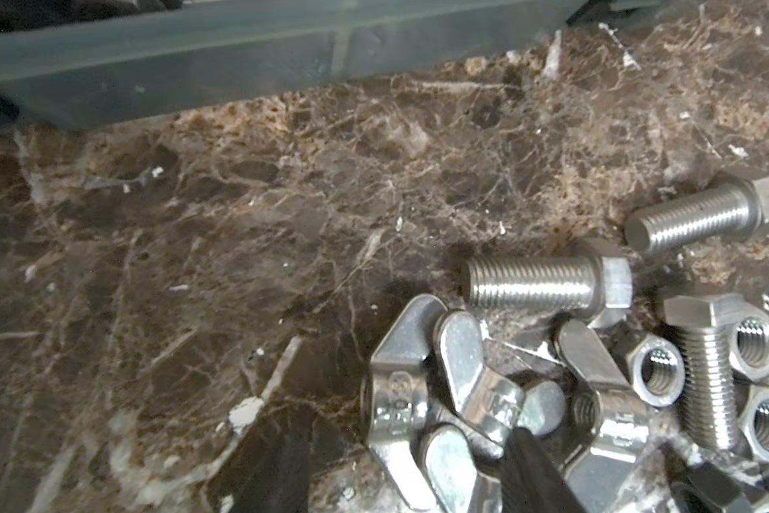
Q: Would the silver screw seen at (740, 208) have to move leftward in the picture to reach its centre?
A: yes
Q: Which of left or right would make the claim 'the silver screw seen at (740, 208) isn't on the gripper's ___' a lie, judging by the camera view?
A: right
